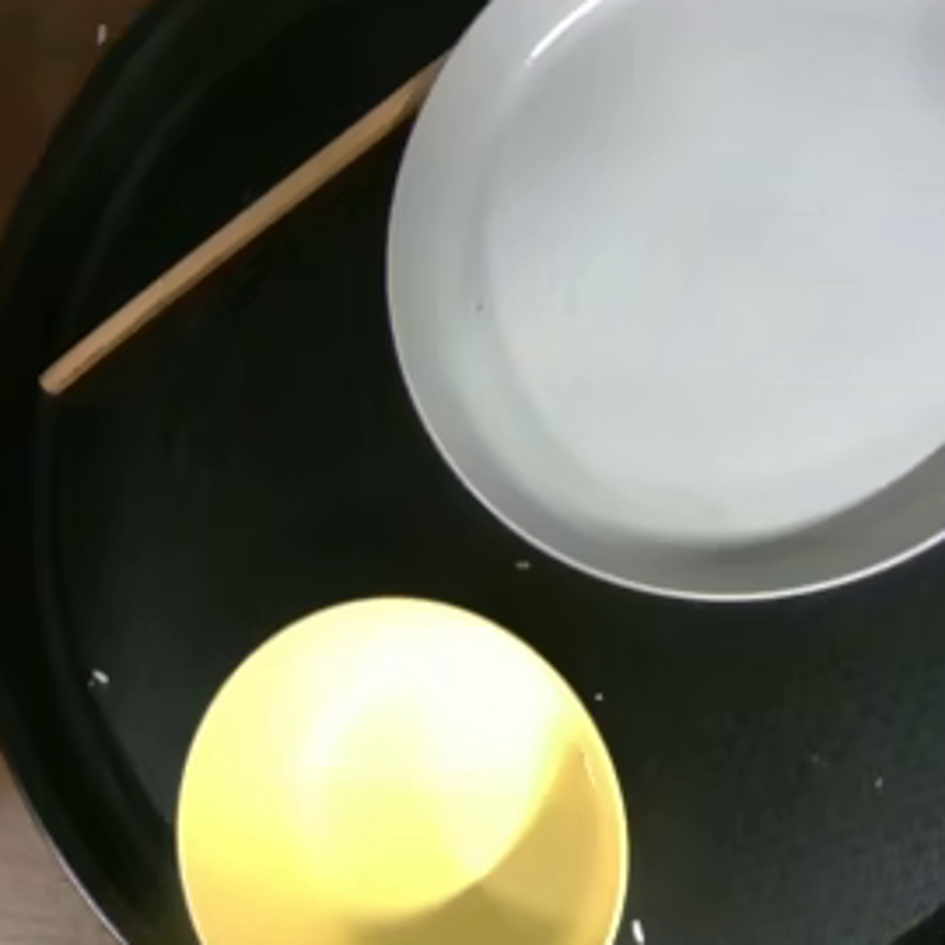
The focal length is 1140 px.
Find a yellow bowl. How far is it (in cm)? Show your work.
Pixel: (404, 810)
Opposite edges: (180, 843), (624, 843)
Size in pixels = 624 − 180 = 444 px
Actual size ≈ 11.9 cm
Depth = focal length × actual size ÷ size in pixels = 1140 × 11.9 ÷ 444 = 30.6 cm
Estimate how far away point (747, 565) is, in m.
0.296
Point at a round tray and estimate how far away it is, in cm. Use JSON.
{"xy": [880, 852], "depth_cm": 28.7}
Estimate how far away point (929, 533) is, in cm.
27.3
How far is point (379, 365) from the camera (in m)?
0.337
